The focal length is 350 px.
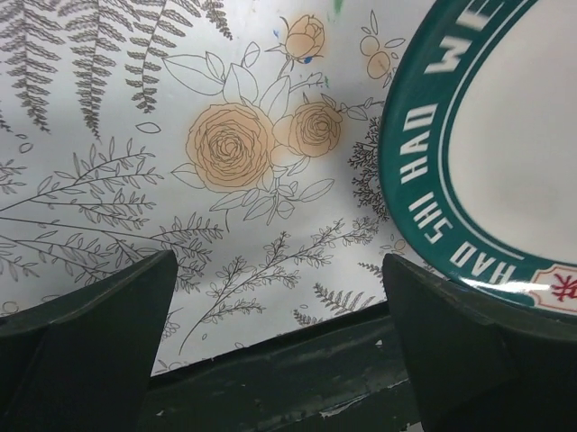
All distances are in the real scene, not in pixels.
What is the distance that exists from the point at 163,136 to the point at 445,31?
11.1 cm

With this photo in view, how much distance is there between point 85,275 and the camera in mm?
160

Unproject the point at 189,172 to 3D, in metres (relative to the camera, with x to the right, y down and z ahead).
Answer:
(-0.041, -0.021, 0.158)

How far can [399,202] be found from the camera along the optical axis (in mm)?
150

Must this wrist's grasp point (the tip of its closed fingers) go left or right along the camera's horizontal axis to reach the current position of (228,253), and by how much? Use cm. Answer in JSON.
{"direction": "left", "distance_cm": 2.5}

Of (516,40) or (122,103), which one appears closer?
(516,40)

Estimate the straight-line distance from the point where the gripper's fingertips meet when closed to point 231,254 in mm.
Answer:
38

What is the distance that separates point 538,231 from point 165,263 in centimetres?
16.9

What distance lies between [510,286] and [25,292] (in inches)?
9.16

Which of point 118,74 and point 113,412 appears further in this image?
point 118,74

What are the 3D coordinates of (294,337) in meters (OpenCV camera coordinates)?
(0.008, 0.073, 0.217)

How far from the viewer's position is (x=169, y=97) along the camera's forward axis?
145mm

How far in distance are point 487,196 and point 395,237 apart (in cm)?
6.0

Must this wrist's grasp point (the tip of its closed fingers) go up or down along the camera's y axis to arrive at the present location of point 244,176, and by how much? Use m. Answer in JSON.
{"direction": "up", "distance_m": 0.038}

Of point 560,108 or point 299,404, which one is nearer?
point 560,108

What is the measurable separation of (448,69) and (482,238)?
0.298 feet

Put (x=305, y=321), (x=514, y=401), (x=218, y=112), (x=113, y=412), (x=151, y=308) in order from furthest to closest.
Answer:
(x=305, y=321) → (x=218, y=112) → (x=151, y=308) → (x=113, y=412) → (x=514, y=401)

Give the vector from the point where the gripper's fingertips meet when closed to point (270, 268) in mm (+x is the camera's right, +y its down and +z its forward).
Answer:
(-4, 8, 40)

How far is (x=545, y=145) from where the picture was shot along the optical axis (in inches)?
5.49

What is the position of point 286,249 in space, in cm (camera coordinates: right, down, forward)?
(0.3, 1.6, 18.8)

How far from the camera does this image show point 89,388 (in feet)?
0.28

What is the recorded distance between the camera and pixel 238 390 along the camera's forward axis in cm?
21.7

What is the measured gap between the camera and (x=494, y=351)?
0.07m

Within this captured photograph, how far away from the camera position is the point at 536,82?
12.4cm

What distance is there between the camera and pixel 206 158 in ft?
0.52

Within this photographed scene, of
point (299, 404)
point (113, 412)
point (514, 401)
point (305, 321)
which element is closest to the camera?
point (514, 401)

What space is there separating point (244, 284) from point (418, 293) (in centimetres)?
10.0
